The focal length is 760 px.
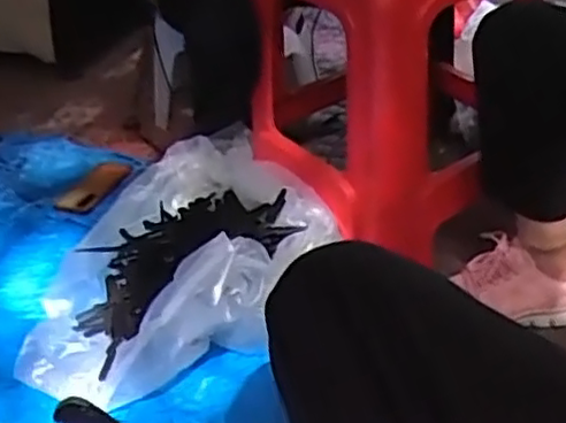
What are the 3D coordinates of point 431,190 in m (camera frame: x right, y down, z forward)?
(0.210, -0.030, 1.060)

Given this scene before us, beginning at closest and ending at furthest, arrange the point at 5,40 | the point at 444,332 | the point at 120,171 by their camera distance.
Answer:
the point at 444,332
the point at 120,171
the point at 5,40

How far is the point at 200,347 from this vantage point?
967mm

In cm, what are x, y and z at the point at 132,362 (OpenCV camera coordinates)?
(-18.4, 18.6, 93.8)

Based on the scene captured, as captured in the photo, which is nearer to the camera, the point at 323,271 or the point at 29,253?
the point at 323,271

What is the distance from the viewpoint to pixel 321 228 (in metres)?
1.033

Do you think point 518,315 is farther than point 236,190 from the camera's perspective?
No

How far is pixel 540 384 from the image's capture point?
49.1 cm

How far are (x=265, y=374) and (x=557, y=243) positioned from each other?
0.425 m

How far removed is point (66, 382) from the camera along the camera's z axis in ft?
3.329

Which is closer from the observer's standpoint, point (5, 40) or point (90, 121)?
point (90, 121)

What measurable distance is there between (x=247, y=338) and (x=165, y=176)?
41.0 centimetres

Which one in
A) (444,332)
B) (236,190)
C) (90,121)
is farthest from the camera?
(90,121)

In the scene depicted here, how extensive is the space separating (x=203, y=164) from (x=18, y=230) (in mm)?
376

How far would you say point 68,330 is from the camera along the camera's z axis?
3.567 feet

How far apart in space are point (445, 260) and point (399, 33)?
1.212 ft

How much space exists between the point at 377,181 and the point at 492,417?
22.55 inches

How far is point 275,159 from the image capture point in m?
1.187

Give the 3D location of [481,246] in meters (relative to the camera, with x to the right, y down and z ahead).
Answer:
(0.291, 0.052, 1.106)

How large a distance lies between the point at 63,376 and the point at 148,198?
377 millimetres

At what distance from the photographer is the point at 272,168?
1.204 metres

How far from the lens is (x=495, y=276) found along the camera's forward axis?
3.350 feet

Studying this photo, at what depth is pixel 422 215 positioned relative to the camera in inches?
42.42
